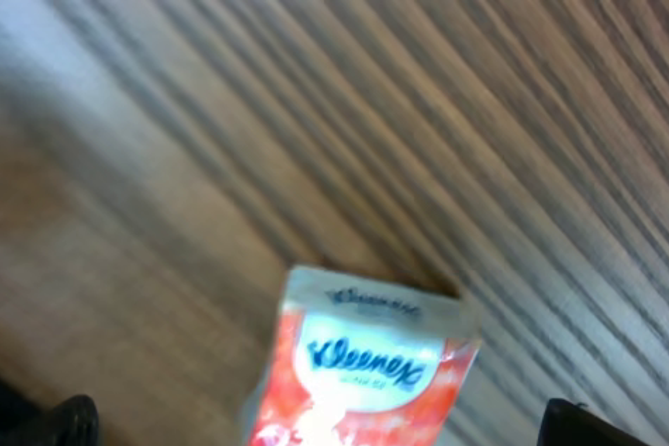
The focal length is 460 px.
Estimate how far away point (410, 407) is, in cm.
12.0
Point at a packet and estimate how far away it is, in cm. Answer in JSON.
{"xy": [372, 358], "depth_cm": 11.4}
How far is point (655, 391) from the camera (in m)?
0.145
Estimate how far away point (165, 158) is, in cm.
13.2
